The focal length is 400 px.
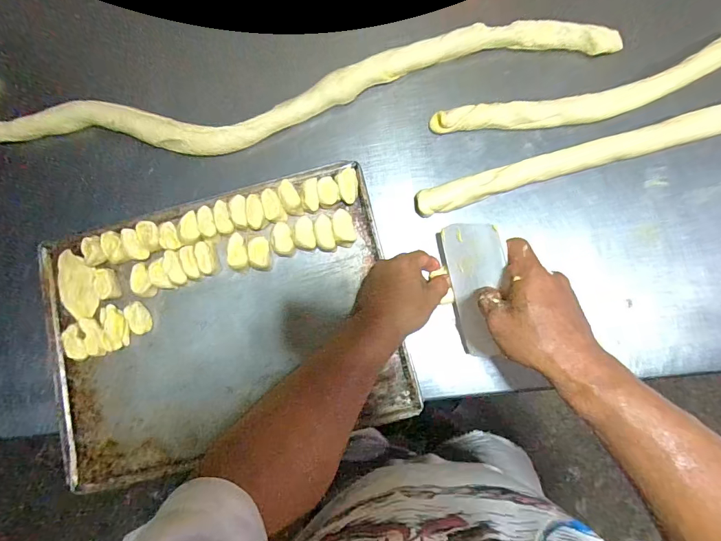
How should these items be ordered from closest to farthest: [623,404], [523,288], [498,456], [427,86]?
1. [623,404]
2. [523,288]
3. [427,86]
4. [498,456]

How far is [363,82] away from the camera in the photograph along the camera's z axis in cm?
53.8

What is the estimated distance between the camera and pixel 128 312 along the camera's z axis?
0.50 metres

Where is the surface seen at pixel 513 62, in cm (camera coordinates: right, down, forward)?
(21.1, -29.1, 56.8)

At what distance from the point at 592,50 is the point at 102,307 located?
2.396 ft

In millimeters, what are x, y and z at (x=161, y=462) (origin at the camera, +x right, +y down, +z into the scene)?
(-255, 243, 504)

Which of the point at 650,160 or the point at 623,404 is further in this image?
the point at 650,160

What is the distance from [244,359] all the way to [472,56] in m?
0.51

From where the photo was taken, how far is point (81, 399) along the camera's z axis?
0.51 m

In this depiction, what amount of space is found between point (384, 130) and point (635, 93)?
31.7cm

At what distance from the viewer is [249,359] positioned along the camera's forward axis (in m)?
0.51

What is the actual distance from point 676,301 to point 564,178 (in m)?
0.20

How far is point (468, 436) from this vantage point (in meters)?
0.75

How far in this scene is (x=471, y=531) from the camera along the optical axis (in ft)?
0.92

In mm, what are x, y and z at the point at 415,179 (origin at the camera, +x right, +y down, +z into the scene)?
(72, -125, 547)

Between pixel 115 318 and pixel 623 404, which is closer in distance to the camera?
pixel 623 404

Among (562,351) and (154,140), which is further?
(154,140)

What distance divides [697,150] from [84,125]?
0.82 meters

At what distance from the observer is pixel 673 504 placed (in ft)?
0.95

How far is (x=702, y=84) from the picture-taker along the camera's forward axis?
0.54m

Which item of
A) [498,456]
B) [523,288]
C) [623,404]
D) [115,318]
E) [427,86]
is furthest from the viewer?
[498,456]

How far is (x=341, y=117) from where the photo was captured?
0.55 m

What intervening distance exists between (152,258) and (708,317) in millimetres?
695
